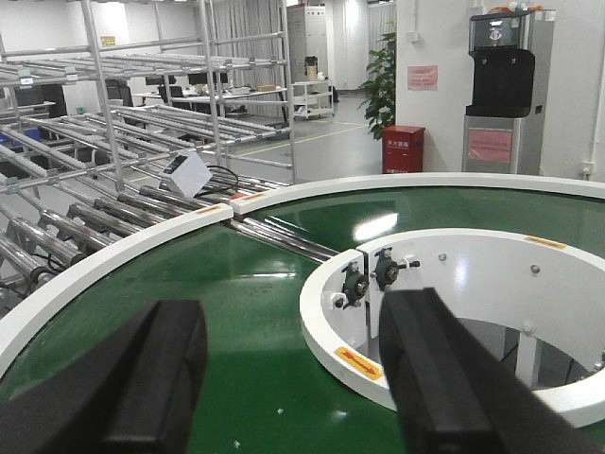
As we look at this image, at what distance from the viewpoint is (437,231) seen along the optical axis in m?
1.139

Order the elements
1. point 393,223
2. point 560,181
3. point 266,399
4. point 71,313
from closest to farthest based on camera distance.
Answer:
1. point 266,399
2. point 71,313
3. point 393,223
4. point 560,181

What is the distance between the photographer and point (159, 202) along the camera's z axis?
1732 mm

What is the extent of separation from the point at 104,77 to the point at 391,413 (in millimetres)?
1736

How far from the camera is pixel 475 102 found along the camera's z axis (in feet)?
10.781

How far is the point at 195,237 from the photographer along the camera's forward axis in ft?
4.222

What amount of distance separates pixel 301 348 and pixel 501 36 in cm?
284.7

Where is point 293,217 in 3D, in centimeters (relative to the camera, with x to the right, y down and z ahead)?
(0.1, 3.5, 140.5)

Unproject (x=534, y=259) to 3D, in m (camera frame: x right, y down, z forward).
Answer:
(0.532, 0.120, 1.040)

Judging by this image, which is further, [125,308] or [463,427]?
[125,308]

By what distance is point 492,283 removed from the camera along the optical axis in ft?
3.627

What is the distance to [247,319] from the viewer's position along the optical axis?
34.87 inches

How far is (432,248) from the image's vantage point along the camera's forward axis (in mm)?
1121

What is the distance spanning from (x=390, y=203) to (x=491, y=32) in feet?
6.917

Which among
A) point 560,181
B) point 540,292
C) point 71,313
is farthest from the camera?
point 560,181

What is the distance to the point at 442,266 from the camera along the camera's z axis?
1128 mm

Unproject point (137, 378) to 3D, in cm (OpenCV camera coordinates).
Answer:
(-3.0, 3.4, 9.2)

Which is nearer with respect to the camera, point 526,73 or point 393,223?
point 393,223

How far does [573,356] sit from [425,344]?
104.6 centimetres

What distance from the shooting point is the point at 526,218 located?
50.39 inches

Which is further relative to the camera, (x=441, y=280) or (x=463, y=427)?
(x=441, y=280)

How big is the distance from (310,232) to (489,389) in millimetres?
1201

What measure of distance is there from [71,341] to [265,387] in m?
0.383
